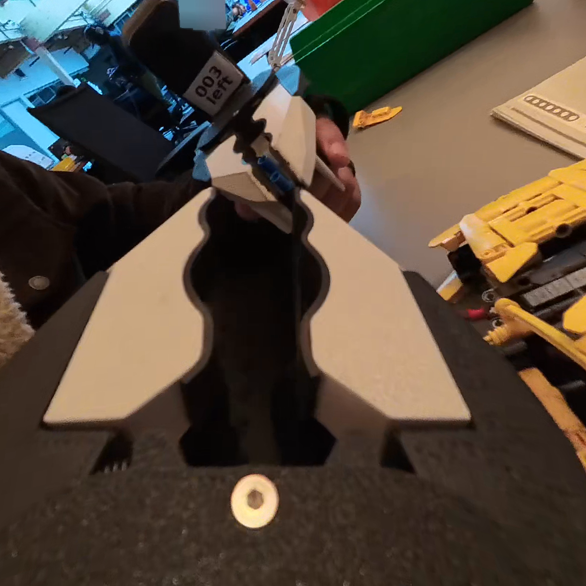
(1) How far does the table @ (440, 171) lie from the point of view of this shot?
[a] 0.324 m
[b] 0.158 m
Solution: [a]
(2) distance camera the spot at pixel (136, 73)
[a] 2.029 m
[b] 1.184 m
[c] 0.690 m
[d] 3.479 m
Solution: [d]
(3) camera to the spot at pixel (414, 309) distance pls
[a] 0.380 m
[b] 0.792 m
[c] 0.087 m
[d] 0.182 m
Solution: [c]
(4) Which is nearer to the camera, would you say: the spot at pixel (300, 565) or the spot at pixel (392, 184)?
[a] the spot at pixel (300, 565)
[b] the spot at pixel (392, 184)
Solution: [a]
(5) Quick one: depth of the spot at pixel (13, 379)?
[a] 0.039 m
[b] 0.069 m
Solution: [b]
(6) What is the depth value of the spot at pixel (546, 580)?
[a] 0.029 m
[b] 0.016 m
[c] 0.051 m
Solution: [c]
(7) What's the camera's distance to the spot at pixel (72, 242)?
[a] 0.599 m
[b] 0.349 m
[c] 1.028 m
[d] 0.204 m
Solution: [b]
